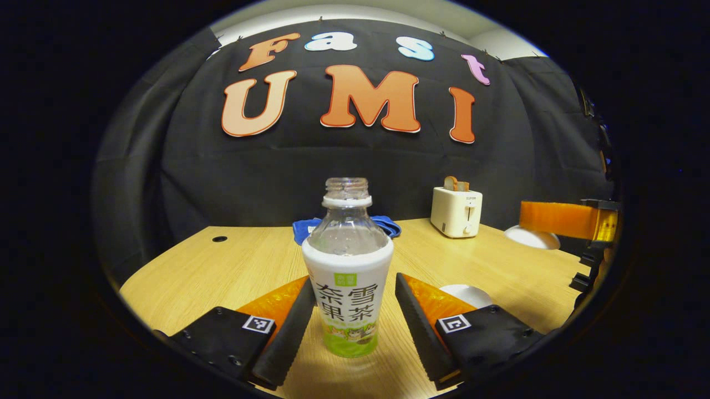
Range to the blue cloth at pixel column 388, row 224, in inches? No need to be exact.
21
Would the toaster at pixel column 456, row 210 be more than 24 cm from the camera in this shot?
yes
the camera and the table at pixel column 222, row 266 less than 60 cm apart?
yes
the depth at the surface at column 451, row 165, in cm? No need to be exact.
63
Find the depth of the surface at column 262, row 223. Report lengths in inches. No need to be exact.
23
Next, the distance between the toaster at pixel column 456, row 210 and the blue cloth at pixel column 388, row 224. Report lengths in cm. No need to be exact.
22
